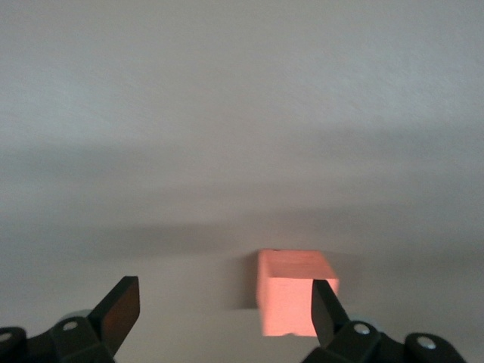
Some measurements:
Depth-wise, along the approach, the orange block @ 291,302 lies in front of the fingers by 9.1 cm.
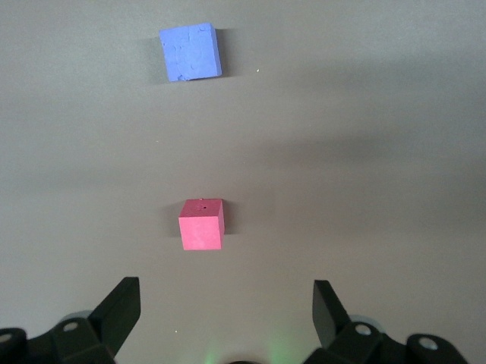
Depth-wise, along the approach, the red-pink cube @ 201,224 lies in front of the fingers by 27.7 cm.
